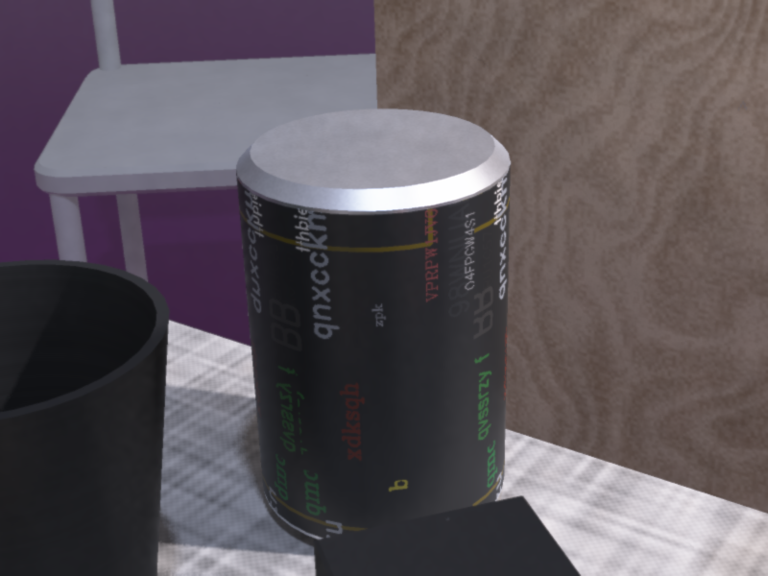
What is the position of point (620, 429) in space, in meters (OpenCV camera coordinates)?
(0.114, 0.068, 0.580)

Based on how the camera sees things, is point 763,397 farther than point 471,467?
Yes

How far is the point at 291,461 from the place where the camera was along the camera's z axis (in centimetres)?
33.7

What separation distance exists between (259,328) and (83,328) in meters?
0.047

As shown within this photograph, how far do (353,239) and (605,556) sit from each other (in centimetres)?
11.9

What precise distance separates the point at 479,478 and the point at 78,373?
0.379ft

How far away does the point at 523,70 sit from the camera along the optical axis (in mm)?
537

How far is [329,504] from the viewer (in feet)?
1.098

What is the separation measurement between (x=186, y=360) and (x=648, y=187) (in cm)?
21.5

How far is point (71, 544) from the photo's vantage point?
0.275 m

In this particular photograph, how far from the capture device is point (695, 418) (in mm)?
554

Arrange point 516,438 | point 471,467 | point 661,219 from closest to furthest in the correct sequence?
point 471,467 → point 516,438 → point 661,219

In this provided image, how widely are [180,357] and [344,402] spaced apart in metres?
0.147

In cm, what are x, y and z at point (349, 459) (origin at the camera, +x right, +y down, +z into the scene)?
(-0.9, 4.6, 32.6)

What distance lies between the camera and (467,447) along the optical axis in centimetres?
33.4

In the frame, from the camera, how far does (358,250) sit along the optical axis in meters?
0.298

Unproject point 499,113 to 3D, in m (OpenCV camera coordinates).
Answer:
(0.053, -0.080, 0.552)

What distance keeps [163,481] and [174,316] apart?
1600mm

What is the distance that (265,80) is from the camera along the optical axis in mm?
1521

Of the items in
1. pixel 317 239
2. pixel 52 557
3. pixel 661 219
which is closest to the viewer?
pixel 52 557

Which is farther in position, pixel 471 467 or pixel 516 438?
pixel 516 438

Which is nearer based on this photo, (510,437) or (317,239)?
(317,239)

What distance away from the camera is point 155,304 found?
296mm
